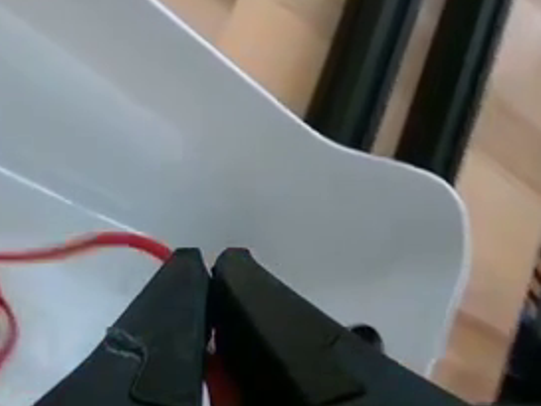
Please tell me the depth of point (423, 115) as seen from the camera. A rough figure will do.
11 inches
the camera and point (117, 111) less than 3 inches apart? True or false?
False
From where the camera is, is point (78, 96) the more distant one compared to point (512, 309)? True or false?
False
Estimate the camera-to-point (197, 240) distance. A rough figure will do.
9 inches
